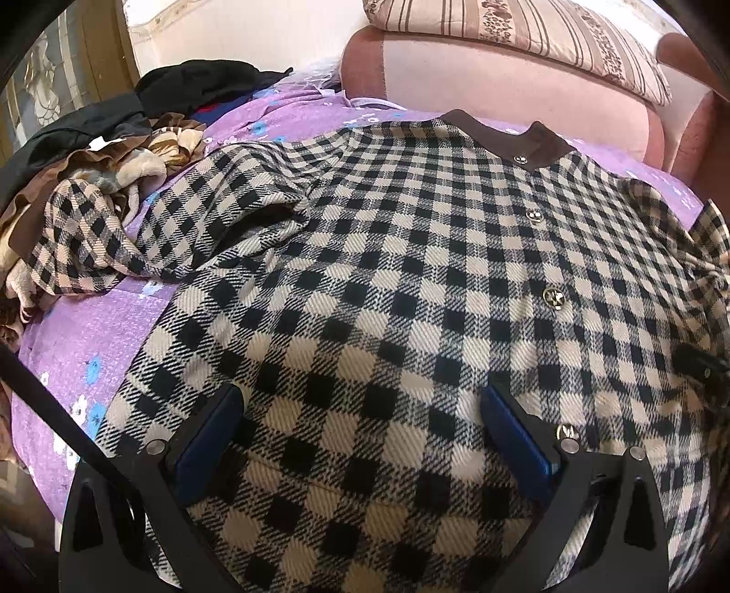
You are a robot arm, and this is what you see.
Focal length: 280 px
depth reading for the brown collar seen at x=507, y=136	27 centimeters.
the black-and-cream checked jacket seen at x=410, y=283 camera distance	15 centimeters.
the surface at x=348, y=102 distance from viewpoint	47 centimeters.
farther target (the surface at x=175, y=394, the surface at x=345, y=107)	The surface at x=345, y=107.
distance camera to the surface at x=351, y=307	14 centimeters.
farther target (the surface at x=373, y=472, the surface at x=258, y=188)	The surface at x=258, y=188.
